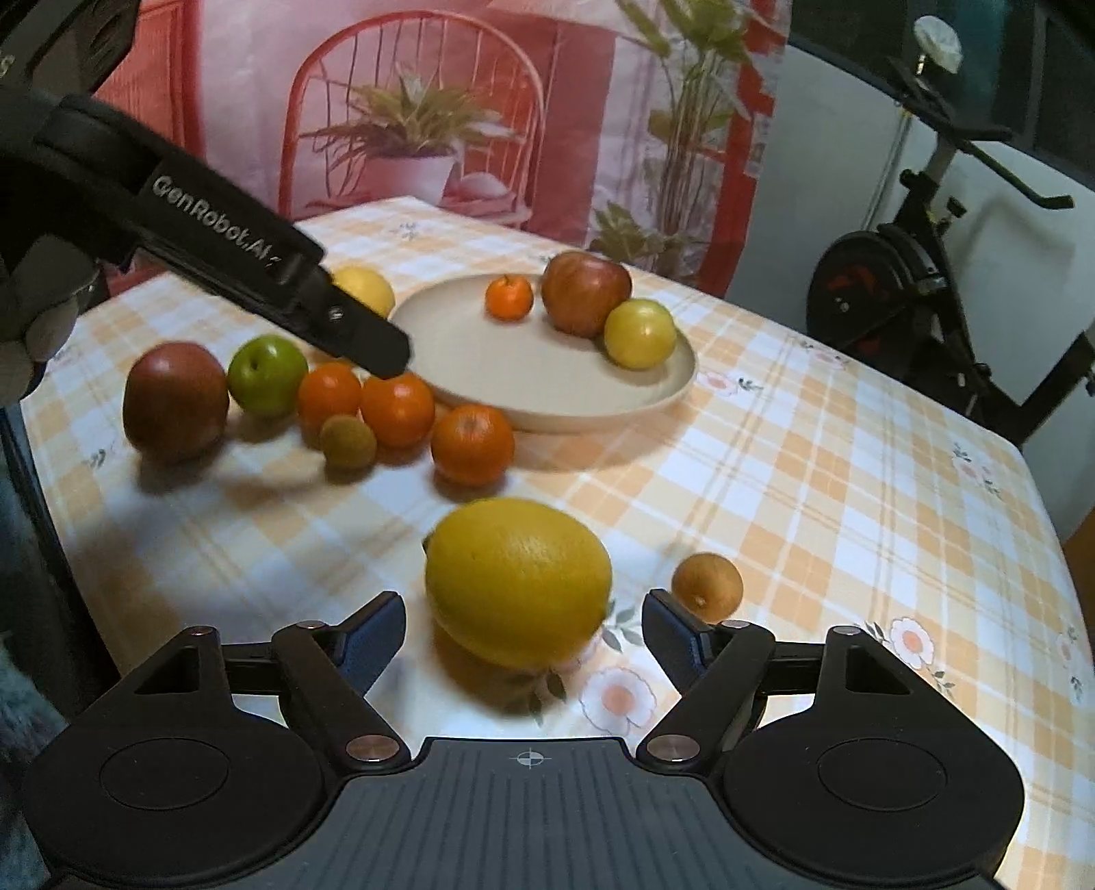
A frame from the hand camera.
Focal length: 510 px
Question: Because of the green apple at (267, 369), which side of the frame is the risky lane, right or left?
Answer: left

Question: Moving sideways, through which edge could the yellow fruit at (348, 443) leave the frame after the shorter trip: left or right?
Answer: left

